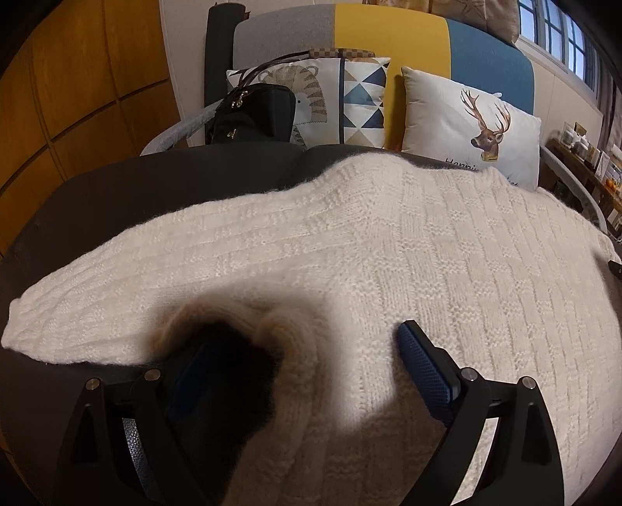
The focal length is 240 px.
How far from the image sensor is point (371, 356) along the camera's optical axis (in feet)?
0.325

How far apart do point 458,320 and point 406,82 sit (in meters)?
0.720

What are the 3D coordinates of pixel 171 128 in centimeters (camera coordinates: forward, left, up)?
(52.0, 38.1, 37.1)

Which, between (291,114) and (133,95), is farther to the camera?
(133,95)

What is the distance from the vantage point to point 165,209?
0.217 m

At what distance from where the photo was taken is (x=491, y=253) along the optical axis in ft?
0.442

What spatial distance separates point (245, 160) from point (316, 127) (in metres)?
0.422

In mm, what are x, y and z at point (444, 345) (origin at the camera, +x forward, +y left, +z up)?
(99, -68, -42)

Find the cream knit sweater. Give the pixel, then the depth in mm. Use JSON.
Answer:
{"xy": [448, 252], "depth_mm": 138}

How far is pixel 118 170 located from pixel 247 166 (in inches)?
12.83

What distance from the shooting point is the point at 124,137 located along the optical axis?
0.740m

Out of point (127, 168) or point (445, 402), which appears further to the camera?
point (127, 168)

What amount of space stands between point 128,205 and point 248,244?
21.1cm

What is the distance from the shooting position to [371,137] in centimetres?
59.3

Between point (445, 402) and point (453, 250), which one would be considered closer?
point (445, 402)

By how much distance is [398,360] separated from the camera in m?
0.099

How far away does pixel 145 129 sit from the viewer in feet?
2.802

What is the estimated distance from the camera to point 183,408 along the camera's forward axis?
0.209 feet
